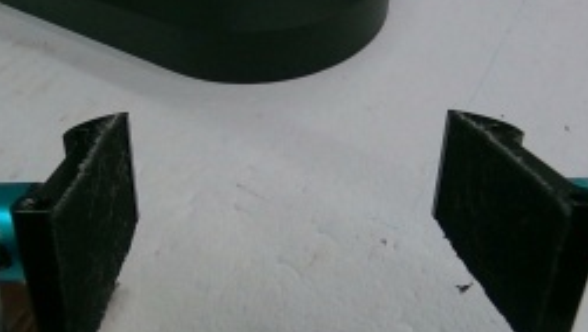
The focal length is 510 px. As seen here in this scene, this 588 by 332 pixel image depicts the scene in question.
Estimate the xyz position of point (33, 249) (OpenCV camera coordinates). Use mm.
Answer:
(-38, 12, 72)

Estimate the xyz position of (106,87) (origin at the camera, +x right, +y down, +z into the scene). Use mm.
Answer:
(-95, -40, 250)

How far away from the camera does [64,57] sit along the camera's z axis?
10.60 inches

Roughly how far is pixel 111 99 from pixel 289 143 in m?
0.093

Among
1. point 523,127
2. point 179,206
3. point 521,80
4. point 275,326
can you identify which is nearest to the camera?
point 275,326

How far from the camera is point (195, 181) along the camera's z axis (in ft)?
0.683

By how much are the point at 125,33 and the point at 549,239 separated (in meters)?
0.232

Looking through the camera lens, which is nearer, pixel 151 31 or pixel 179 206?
pixel 179 206

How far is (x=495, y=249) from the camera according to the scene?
94 millimetres

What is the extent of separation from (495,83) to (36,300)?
0.228 m

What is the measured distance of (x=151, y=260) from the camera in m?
0.182

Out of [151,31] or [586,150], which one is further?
[151,31]

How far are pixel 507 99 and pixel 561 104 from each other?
2.2 cm

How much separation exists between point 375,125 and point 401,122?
12mm

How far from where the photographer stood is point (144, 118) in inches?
9.23

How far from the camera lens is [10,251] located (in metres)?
0.076

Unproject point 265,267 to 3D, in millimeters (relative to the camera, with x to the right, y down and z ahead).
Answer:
(-10, 36, 181)

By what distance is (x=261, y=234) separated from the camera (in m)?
0.190

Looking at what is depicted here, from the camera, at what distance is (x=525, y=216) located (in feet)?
0.277

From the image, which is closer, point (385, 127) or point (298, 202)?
point (298, 202)

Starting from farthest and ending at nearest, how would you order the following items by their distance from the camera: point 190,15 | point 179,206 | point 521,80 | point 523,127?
point 190,15
point 521,80
point 523,127
point 179,206

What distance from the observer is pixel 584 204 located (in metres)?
0.076

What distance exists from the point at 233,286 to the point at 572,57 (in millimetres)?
202
